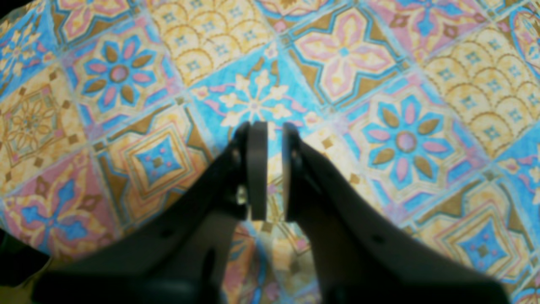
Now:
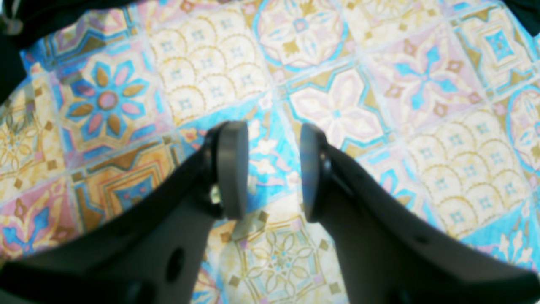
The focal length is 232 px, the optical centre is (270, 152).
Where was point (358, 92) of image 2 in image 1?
[362, 28]
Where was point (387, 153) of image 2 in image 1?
[402, 80]
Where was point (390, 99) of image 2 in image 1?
[396, 29]
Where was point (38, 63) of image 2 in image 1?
[50, 51]
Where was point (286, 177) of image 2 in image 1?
[303, 118]
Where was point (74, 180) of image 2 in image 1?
[96, 149]
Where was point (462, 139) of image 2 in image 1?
[479, 56]
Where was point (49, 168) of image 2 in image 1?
[70, 142]
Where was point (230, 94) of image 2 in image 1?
[235, 50]
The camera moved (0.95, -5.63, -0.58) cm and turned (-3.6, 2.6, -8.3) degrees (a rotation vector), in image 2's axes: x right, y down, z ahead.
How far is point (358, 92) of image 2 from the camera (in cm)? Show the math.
In image 1: (362, 28)
Lens distortion: small
Without the rotation = (362, 28) rotated by (3.6, -2.6, 8.3) degrees = (371, 26)
Disparity in y = 26 − 92 = -66 px
Pixels from centre = 26 − 152 = -126 px
Depth = (focal length × move down − pixels from centre × move ahead) / disparity = (232 × (-5.63) − (-126) × (-0.58)) / (-66) = (-1306.16 − 73.08) / (-66) = -1379.24 / (-66) = 20.9 cm
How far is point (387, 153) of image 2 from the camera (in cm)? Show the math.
In image 1: (402, 80)
Lens distortion: small
Without the rotation = (402, 80) rotated by (3.6, -2.6, 8.3) degrees = (401, 85)
Disparity in y = 85 − 153 = -68 px
Pixels from centre = 85 − 152 = -67 px
Depth = (focal length × move down − pixels from centre × move ahead) / disparity = (232 × (-5.63) − (-67) × (-0.58)) / (-68) = (-1306.16 − 38.86) / (-68) = -1345.02 / (-68) = 19.8 cm
